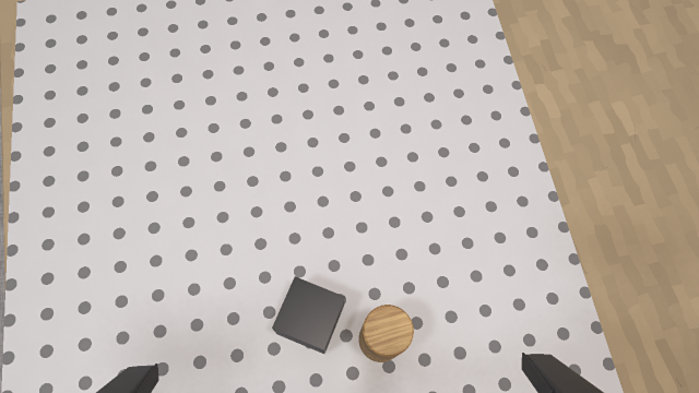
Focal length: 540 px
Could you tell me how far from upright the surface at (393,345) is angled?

90°

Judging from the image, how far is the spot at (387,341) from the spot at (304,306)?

2.3 inches

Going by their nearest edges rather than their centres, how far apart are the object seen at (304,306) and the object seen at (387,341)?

0.6 inches

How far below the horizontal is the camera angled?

69°

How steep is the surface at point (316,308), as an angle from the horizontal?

0°

